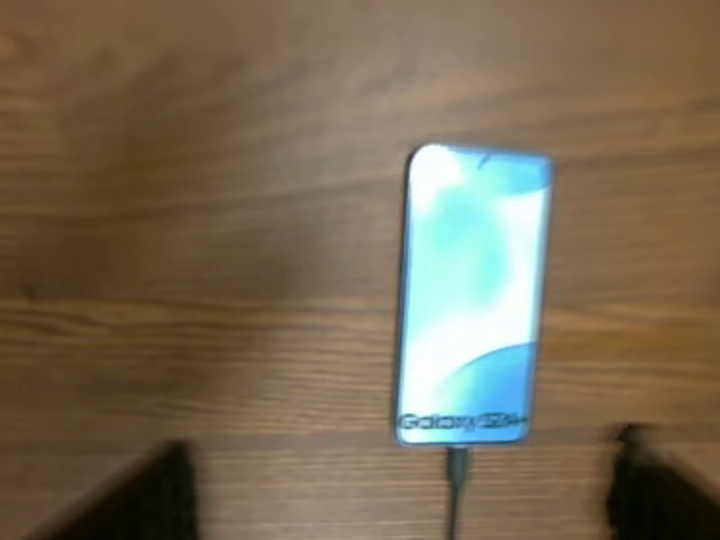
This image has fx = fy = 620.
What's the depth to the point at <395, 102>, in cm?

31.6

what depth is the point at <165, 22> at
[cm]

29.6

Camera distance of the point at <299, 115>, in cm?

31.1

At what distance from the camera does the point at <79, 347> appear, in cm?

31.3

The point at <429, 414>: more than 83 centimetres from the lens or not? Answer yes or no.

no

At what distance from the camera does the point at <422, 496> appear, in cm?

35.1

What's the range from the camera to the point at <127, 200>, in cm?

30.6

